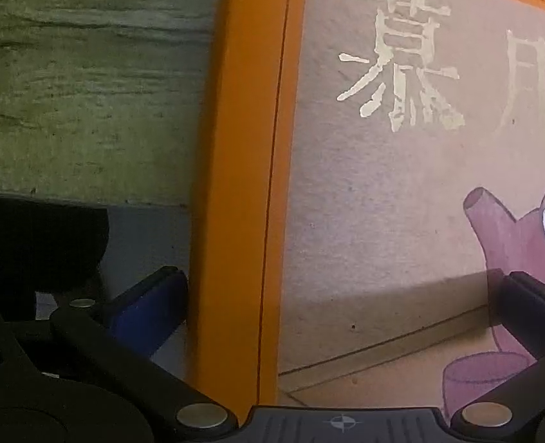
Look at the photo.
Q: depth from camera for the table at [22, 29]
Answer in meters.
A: approx. 0.152 meters
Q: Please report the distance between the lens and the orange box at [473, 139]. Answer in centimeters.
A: approx. 14.1 centimeters
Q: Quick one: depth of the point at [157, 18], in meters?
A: approx. 0.162 meters
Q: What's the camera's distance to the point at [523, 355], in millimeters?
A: approx. 142 millimeters
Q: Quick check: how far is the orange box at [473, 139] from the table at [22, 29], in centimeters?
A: approx. 16.4 centimeters
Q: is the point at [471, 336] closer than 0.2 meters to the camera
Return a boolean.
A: true
